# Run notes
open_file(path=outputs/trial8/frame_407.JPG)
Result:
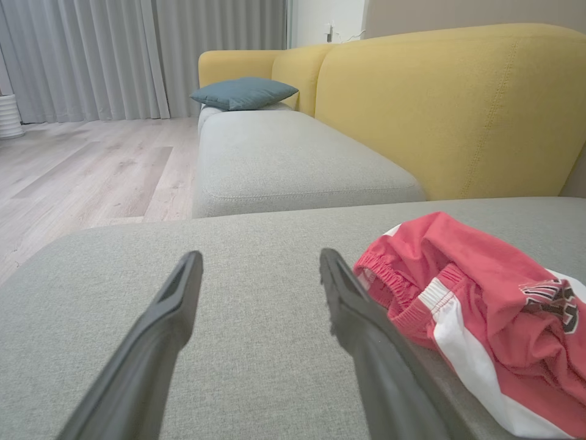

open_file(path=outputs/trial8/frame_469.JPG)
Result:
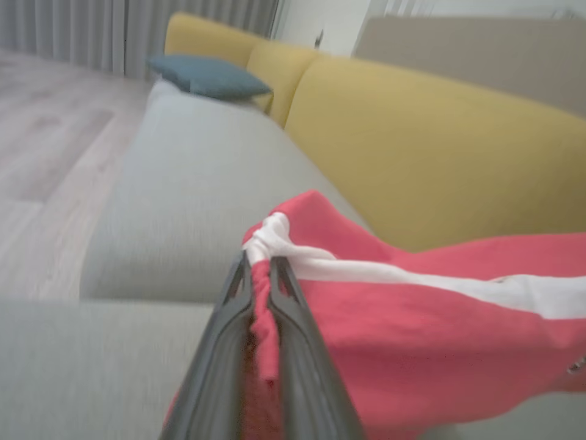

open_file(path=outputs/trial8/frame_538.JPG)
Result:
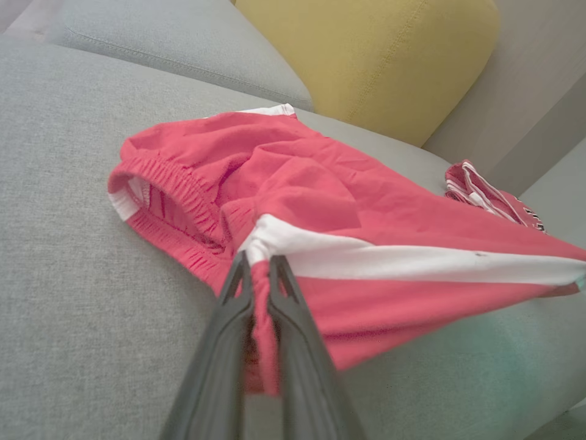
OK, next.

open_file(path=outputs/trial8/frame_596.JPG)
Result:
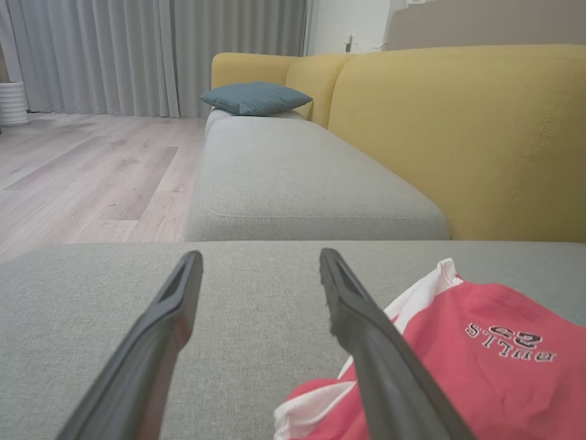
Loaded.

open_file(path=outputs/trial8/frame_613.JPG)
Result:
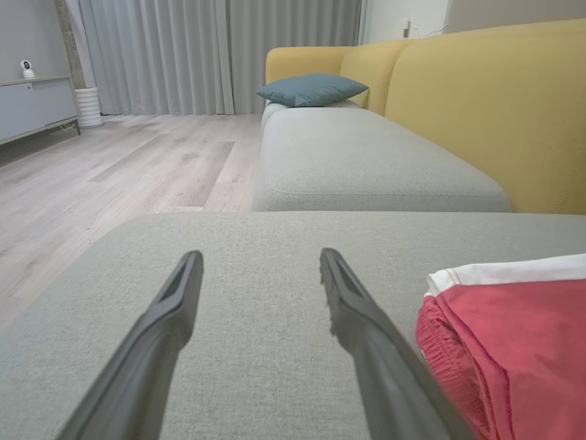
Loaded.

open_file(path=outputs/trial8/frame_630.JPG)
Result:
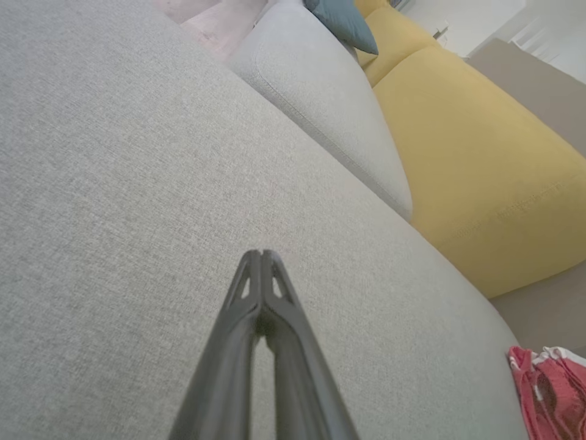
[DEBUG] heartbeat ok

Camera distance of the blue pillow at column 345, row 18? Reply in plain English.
The blue pillow at column 345, row 18 sits about 1539 millimeters away.

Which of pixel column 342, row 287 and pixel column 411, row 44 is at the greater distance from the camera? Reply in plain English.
Probably pixel column 411, row 44.

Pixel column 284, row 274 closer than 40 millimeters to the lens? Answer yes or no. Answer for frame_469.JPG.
no

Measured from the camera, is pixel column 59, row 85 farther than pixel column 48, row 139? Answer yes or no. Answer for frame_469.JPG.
yes

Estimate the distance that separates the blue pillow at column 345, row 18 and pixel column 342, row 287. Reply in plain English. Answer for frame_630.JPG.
Around 1669 millimeters.

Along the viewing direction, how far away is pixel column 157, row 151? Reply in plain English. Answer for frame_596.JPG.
Pixel column 157, row 151 sits about 2084 millimeters away.

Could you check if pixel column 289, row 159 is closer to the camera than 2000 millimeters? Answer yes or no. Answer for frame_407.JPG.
yes

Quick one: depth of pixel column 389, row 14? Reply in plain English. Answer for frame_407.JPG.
Somewhere near 1490 millimeters.

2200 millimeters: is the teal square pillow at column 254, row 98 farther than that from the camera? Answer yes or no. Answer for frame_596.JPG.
no

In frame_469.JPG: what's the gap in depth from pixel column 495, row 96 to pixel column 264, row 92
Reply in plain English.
Pixel column 264, row 92 is farther by 938 millimeters.

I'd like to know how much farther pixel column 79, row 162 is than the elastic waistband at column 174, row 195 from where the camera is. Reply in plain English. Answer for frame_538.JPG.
40 millimeters.

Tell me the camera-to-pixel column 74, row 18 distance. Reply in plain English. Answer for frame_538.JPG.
It's about 478 millimeters away.

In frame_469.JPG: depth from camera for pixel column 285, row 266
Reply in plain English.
93 millimeters or so.

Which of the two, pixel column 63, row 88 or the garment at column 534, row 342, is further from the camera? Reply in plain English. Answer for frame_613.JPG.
Pixel column 63, row 88, I'd say.

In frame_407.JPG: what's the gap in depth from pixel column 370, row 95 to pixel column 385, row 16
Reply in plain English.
Close to 448 millimeters.

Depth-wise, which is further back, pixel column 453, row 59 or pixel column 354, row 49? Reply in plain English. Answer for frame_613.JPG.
It would be pixel column 354, row 49.

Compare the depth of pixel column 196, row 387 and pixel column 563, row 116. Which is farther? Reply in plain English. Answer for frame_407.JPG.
That's pixel column 563, row 116.

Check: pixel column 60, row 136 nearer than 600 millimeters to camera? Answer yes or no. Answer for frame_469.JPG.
no

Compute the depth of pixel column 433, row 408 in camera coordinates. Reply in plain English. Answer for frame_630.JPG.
About 276 millimeters.

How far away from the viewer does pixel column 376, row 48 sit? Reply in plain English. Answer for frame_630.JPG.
About 1705 millimeters from the camera.

